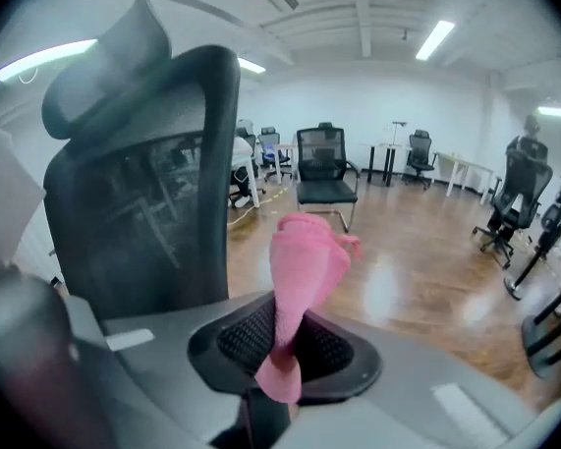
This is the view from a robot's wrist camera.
Camera-wise, the surface at 249,191 or the surface at 203,122, which is closer? -> The closer one is the surface at 203,122.
What's the length of the vector from the pink cloth at 303,252 to the surface at 217,183? Roughly is fine. -> That's roughly 3 inches.
Work out how far the surface at 306,252 is from the camera's viewpoint. Roughly is fine. -> The camera is 3 inches from the surface at 306,252.
Find the distance between the pink cloth at 303,252 and the camera. Roughly is fine. -> About 3 inches.
